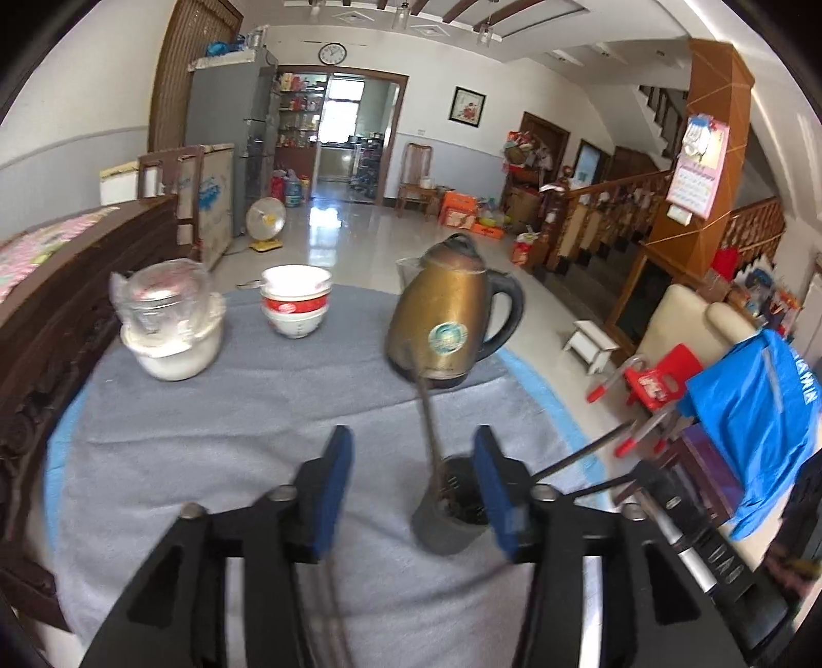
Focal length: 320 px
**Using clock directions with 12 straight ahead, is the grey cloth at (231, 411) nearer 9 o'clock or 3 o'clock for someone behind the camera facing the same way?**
9 o'clock

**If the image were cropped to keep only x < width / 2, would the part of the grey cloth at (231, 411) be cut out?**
no

